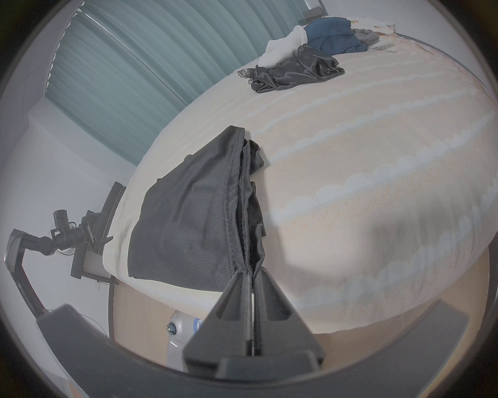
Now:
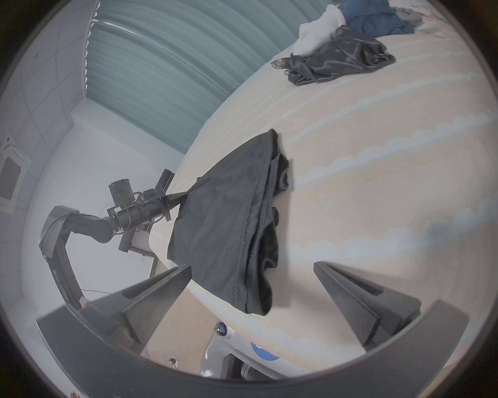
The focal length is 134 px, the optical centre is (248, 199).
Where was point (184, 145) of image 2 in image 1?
[137, 156]
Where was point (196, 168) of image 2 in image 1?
[154, 172]
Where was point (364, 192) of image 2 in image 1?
[323, 157]
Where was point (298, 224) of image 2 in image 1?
[274, 190]
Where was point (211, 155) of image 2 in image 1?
[171, 157]
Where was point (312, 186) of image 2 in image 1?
[281, 161]
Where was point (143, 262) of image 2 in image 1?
[99, 289]
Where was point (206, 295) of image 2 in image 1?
[184, 292]
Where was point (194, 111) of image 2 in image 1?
[150, 120]
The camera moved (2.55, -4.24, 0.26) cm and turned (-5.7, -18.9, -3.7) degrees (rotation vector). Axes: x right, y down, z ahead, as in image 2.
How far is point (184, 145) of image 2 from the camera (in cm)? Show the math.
Same point in image 1: (137, 156)
Lens distortion: too large to triangulate
Estimated depth ≈ 228.5 cm
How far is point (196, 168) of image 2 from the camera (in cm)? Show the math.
Same point in image 1: (154, 172)
Lens distortion: too large to triangulate
Estimated depth ≈ 55.3 cm
